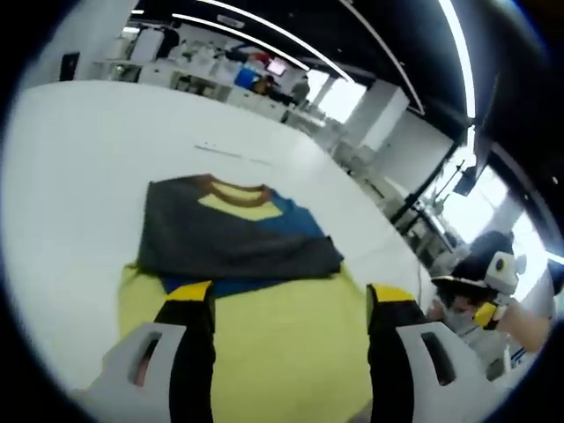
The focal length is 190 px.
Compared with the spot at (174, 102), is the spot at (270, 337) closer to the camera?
yes
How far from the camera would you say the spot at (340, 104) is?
5.923 m
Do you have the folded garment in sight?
yes
